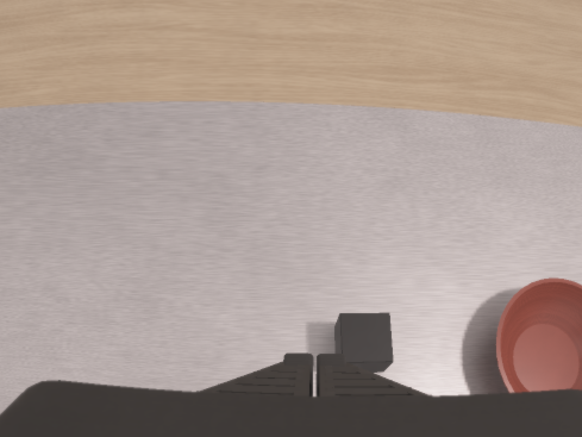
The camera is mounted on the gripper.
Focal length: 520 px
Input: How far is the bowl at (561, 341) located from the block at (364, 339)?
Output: 15.5 centimeters
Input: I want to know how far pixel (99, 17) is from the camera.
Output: 152.3 centimeters
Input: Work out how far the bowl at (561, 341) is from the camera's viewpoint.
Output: 33.8 centimeters
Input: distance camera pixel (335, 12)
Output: 155.4 centimeters
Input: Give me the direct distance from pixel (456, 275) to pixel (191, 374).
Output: 19.8 centimeters
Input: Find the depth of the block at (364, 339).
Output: 30.8 centimeters
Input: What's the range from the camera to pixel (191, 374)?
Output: 32.5 centimeters
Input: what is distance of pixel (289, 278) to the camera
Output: 35.9 centimeters
